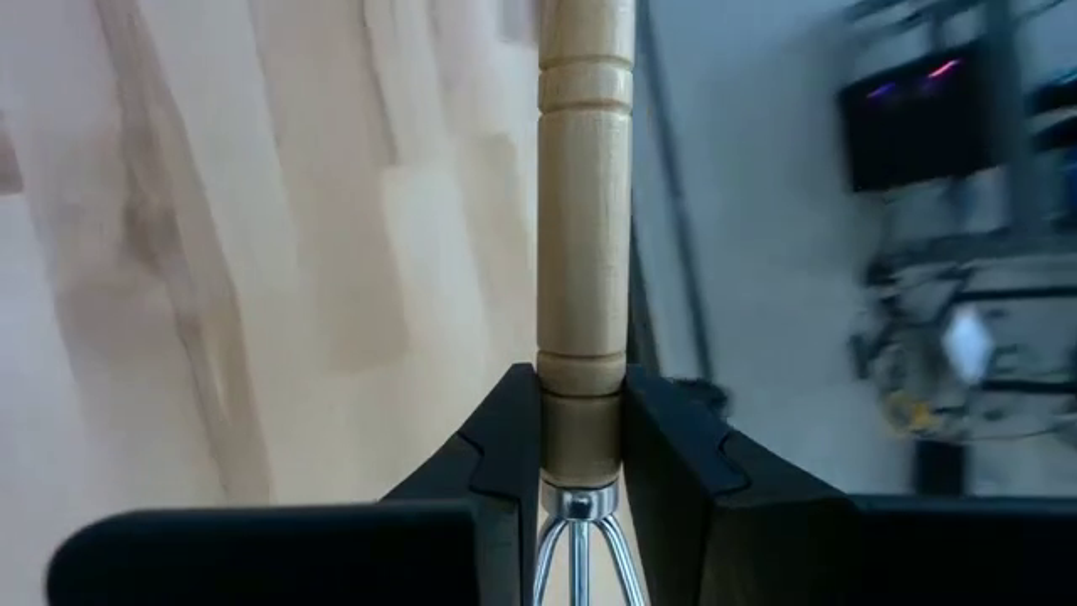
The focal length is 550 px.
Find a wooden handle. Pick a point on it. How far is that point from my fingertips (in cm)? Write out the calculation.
Where the fingertips would meet: at (589, 395), depth ≈ 10.9 cm
Wooden handle: at (589, 26), depth ≈ 8.6 cm
Ahead = object depth - fingertip depth = 8.6 - 10.9 = -2.3 cm
Right of the fingertips ≈ -0.2 cm
Down from the fingertips ≈ -6.2 cm
Distance = sqrt(ahead^2 + right^2 + down^2) = sqrt((-2.3)^2 + (-0.2)^2 + (-6.2)^2) = 6.6 cm
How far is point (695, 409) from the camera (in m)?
0.08
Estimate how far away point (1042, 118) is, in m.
2.08
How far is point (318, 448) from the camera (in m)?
0.25
